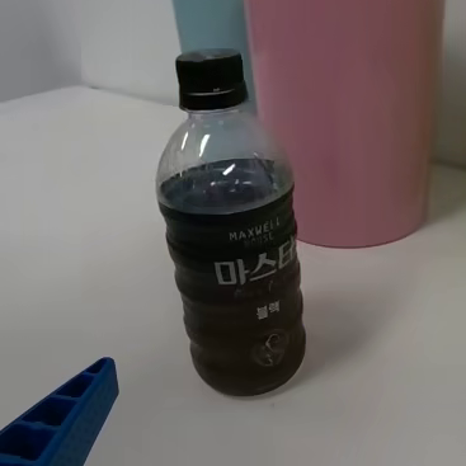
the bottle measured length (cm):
18.3
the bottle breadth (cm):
6.4
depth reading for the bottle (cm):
23.0
